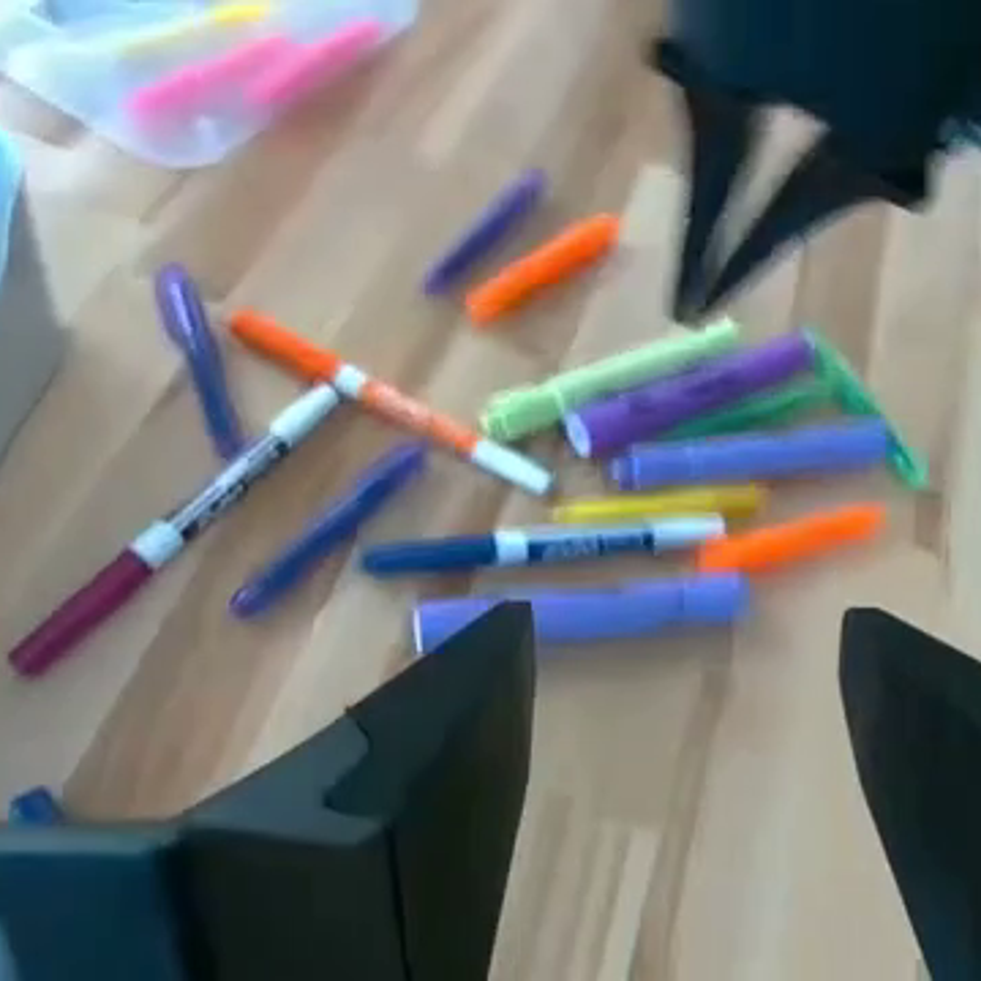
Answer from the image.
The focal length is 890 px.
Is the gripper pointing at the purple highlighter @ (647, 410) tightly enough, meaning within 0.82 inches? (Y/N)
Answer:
N
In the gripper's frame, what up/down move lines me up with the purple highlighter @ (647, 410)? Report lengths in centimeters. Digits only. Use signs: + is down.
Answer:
3
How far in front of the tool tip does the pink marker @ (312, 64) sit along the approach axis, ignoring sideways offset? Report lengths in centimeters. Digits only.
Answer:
35
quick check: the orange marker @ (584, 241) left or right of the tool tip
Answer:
left
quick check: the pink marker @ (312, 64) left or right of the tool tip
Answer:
left
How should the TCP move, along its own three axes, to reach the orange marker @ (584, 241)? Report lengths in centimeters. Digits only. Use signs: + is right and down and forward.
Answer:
-3, -3, 32
